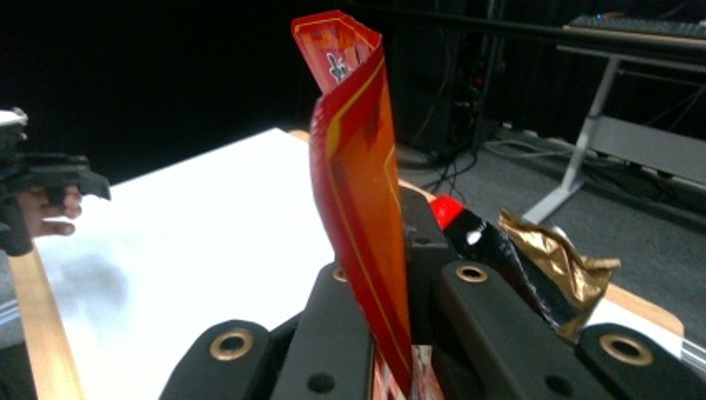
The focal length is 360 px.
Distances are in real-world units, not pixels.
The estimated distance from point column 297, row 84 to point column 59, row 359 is 1.49 m.
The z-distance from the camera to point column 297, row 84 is 1.70 m.
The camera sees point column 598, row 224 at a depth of 1.54 m.
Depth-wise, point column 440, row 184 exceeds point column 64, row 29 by 0.79 m.
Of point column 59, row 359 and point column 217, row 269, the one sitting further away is point column 217, row 269.
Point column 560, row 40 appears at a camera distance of 0.98 m.
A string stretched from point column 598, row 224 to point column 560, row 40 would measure 0.92 m.
